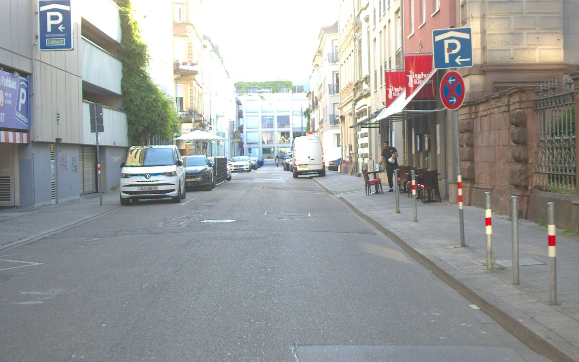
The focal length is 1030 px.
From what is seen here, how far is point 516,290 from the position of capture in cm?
1067

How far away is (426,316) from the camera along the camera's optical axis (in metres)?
9.75

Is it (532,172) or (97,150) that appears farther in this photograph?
(97,150)

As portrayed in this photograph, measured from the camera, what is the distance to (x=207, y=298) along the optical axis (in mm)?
10711

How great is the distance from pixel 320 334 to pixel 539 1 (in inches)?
677

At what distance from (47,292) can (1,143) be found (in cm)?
2007

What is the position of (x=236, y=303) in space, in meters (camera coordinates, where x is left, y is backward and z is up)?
(0.51, -10.39, -1.25)

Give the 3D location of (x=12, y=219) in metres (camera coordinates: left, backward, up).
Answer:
(6.37, -23.97, -0.97)

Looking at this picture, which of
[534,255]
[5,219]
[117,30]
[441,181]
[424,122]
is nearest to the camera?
[534,255]

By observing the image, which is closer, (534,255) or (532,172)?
(534,255)

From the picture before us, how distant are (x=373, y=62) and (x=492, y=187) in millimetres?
30311

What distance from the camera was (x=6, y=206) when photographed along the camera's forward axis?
28524mm

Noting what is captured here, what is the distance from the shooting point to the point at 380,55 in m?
49.3

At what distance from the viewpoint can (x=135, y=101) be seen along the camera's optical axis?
161 feet

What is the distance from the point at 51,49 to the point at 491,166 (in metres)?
14.8

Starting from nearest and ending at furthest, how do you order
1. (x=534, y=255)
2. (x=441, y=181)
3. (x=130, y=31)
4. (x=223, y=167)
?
1. (x=534, y=255)
2. (x=441, y=181)
3. (x=130, y=31)
4. (x=223, y=167)

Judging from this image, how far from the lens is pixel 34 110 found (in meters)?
30.0

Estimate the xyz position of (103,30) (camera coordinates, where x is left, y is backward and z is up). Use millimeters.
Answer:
(8198, -46060, 6488)

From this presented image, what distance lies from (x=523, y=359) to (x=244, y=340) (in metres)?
2.20

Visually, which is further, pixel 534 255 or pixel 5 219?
pixel 5 219

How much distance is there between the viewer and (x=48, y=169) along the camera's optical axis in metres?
31.6

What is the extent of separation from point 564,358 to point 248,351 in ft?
7.76

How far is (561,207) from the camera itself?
17340 millimetres
